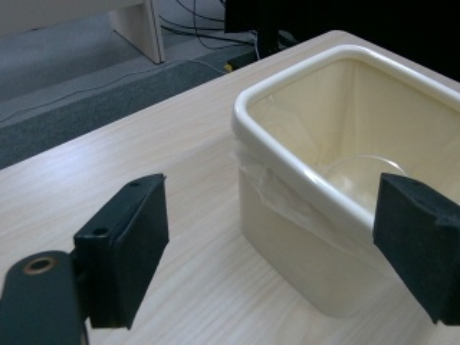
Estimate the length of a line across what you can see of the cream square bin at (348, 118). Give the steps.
Actual size: about 20.6 cm
Opposite edges: (260, 251), (429, 79)
Size in the image = sqrt((429 - 260)^2 + (251 - 79)^2) = 241 px
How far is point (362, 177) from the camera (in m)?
0.346
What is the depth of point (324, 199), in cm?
17.3
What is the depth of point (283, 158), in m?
0.185
